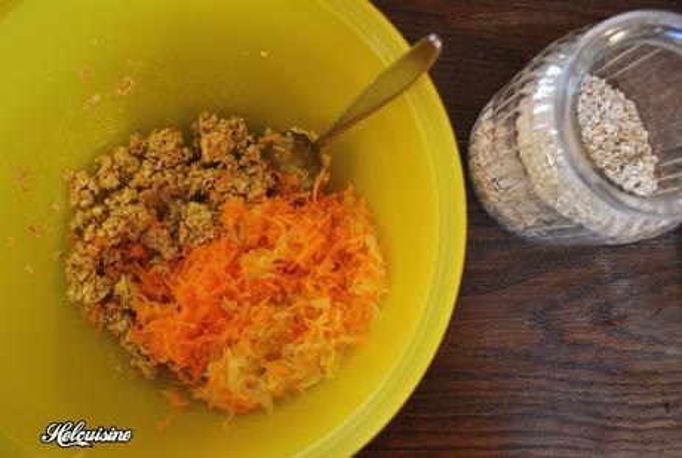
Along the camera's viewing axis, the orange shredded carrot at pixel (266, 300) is 24.2 inches out.
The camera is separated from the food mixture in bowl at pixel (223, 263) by 24.2 inches.
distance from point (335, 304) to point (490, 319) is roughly 4.3 inches
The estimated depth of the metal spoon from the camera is 22.6 inches.
